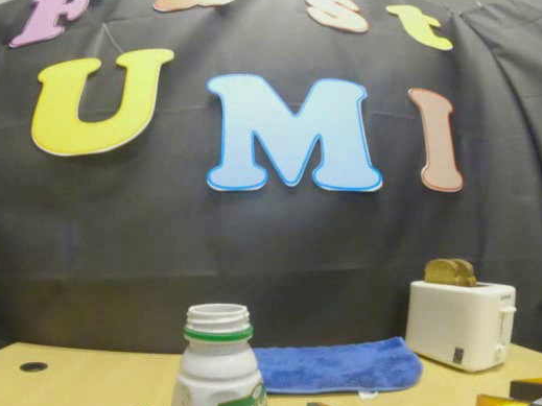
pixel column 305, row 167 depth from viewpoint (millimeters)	700
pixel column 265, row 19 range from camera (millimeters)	790
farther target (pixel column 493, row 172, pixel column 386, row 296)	pixel column 493, row 172
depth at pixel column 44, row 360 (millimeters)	483
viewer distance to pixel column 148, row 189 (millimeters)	649
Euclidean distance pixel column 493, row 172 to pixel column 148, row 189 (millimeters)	874
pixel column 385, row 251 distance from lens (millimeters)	691
